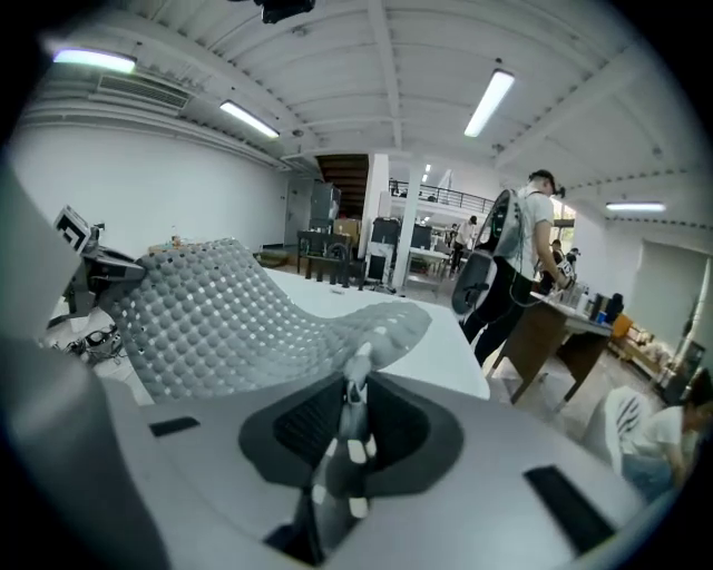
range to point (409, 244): 2.95 m.
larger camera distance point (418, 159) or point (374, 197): Point (374, 197).
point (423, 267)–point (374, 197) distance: 1.92 m.
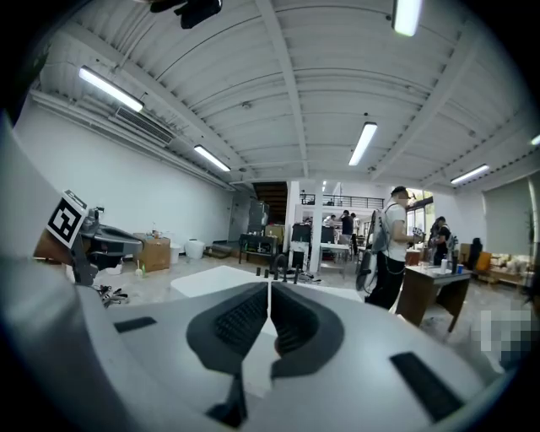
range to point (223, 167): 2.83 m.
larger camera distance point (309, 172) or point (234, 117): Point (309, 172).
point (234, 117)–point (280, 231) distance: 2.86 m.
